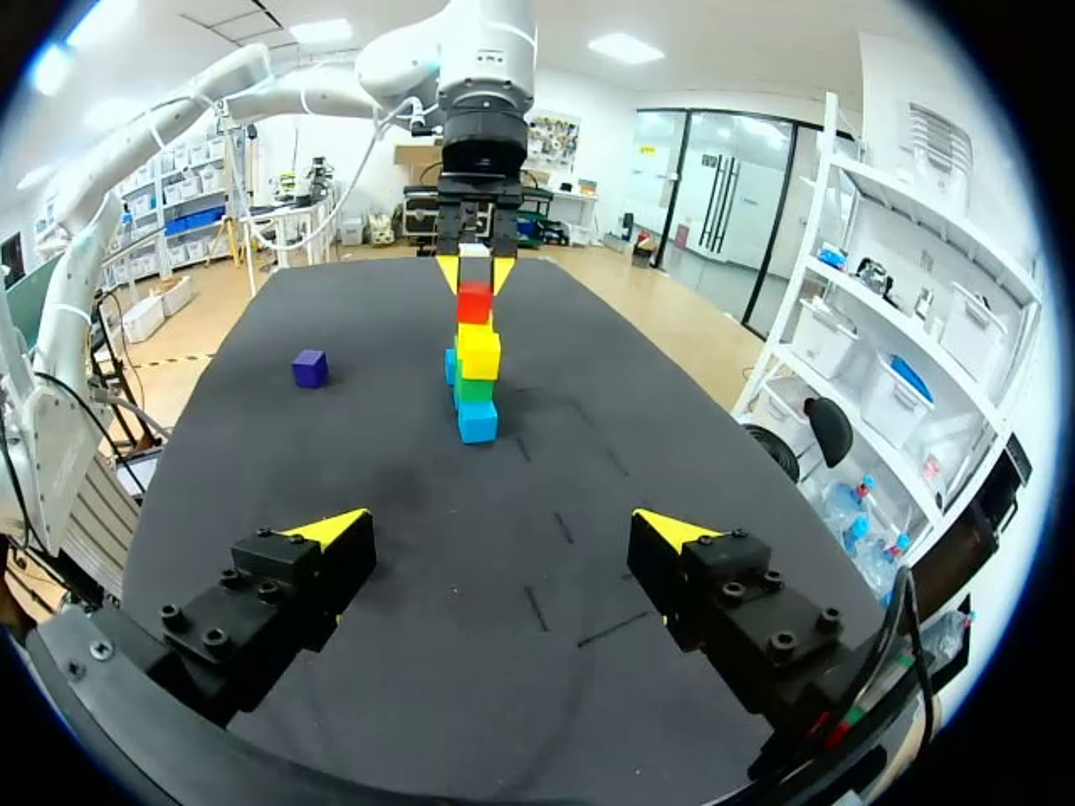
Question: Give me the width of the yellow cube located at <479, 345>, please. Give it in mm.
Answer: Roughly 36 mm.

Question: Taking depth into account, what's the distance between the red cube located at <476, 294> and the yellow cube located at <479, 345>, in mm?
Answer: Approximately 48 mm.

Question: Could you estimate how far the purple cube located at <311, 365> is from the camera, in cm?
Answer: Its depth is about 33.7 cm.

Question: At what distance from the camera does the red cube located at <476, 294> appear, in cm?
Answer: About 30.3 cm from the camera.

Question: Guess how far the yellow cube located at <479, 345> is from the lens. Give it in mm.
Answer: It's 291 mm away.

